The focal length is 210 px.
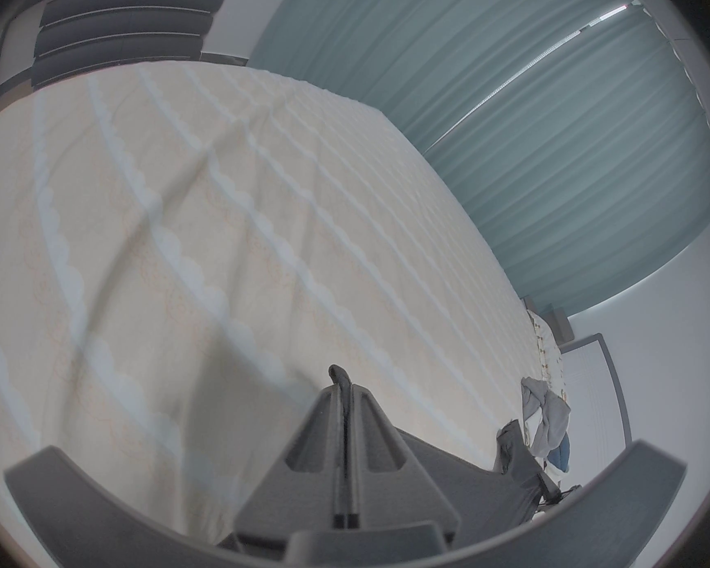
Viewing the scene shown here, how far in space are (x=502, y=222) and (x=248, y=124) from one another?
146.6 centimetres

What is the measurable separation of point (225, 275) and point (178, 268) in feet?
0.11

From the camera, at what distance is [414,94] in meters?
0.97

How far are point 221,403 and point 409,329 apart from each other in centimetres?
20.8

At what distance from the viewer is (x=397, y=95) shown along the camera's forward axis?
1006mm

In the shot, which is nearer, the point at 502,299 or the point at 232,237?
the point at 232,237

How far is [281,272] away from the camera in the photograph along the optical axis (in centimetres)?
16.9

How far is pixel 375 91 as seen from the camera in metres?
1.04

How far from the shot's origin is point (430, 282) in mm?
339

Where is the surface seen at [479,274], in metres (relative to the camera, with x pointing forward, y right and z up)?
(0.610, 0.390, 0.030)

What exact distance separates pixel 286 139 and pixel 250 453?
35.2 cm

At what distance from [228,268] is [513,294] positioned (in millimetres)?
1289

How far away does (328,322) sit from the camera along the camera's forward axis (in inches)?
7.08

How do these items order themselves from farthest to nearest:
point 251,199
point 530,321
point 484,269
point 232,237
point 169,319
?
point 530,321 → point 484,269 → point 251,199 → point 232,237 → point 169,319

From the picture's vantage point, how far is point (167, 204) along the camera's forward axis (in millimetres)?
121

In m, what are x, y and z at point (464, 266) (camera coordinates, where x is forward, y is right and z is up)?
(0.519, 0.285, 0.045)

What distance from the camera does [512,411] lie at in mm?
390

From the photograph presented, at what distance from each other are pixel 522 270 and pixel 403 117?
1303 millimetres

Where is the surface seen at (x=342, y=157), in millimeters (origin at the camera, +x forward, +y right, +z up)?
(341, -20, 225)

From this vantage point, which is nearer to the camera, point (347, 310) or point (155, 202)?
point (155, 202)

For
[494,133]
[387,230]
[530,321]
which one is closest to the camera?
[387,230]

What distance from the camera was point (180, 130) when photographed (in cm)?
14.8

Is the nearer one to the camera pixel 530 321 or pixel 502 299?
pixel 502 299
